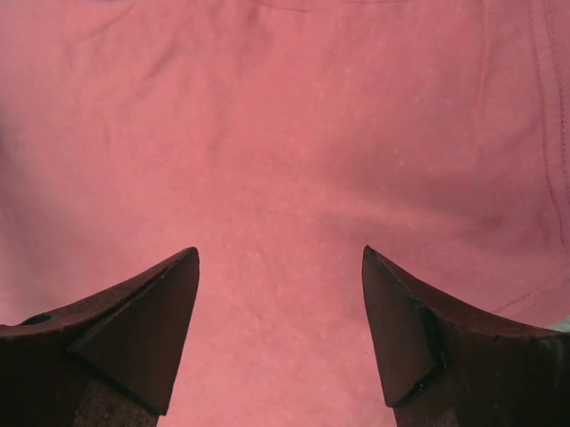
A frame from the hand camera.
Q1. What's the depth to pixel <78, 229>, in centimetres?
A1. roughly 36.0cm

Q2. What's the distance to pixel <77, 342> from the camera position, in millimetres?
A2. roughly 67mm

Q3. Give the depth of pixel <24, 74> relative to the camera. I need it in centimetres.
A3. roughly 32.6cm

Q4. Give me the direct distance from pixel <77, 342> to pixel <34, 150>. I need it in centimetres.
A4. roughly 36.6cm

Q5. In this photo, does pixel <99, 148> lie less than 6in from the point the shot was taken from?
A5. no

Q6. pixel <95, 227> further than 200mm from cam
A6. yes

